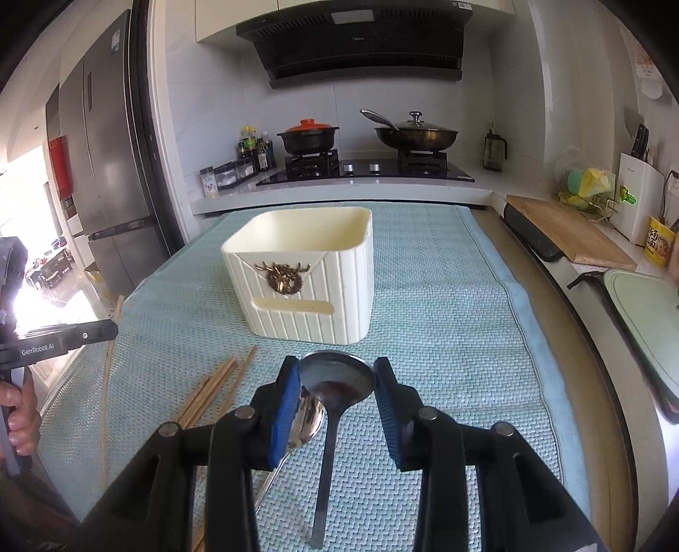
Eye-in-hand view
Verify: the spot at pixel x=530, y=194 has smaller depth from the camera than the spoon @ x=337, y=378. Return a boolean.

false

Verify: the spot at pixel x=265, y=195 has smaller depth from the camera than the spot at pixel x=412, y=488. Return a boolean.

false

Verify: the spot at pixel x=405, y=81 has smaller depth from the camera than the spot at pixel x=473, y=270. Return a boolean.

false

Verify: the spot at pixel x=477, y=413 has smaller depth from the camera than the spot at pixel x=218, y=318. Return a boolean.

true

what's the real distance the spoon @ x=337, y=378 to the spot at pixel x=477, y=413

Around 180mm, point to point.

